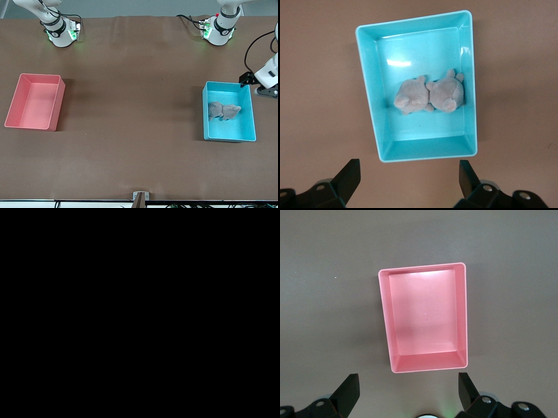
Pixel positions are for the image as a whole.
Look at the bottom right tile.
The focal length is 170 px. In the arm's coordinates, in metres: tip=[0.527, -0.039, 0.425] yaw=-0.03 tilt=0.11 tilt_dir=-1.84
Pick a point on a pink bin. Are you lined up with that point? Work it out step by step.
Pink bin: pixel (428, 364)
Going straight down, the gripper lands at: (418, 305)
Error right in the picture ≈ 0.031 m
Error up in the picture ≈ -0.188 m
Picture right, in the arm's axes = (cos(yaw), sin(yaw)) = (cos(-0.03), sin(-0.03)) = (1.000, -0.030)
Picture up, in the arm's axes = (-sin(yaw), cos(yaw)) = (0.030, 1.000)
Move = error right * picture right + error up * picture up = 0.031 * (1.000, -0.030) + (-0.188) * (0.030, 1.000) = (0.025, -0.189) m
New position = tip + move = (0.527, -0.039) + (0.025, -0.189) = (0.552, -0.228) m
Length of the move = sqrt(0.025^2 + (-0.189)^2) = 0.191 m
Lined up (within 0.02 m)? 0.191 >= 0.02, so no
